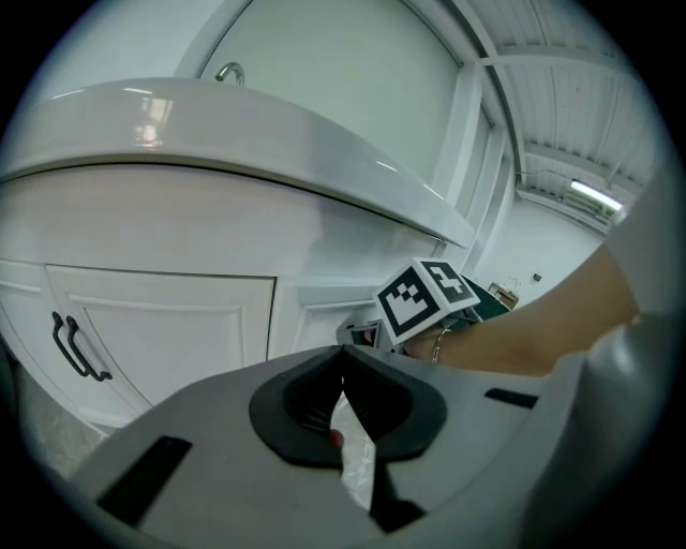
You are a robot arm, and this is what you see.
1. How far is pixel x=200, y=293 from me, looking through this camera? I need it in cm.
12.6
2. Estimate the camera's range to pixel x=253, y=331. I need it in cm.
17.4
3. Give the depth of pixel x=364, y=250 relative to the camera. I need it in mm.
202
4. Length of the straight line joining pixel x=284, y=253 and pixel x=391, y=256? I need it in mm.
156
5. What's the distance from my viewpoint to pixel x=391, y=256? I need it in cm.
23.5
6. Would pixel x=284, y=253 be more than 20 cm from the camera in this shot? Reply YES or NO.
NO
